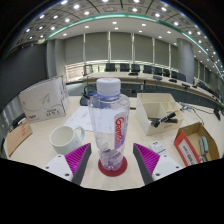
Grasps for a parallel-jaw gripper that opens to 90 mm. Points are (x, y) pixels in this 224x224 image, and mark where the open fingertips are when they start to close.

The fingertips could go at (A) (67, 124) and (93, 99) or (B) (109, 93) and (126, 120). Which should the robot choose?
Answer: B

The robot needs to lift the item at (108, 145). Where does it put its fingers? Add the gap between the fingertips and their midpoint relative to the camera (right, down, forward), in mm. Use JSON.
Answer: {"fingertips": [[78, 102], [135, 96]], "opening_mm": 89, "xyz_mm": [-7, -18, 128]}

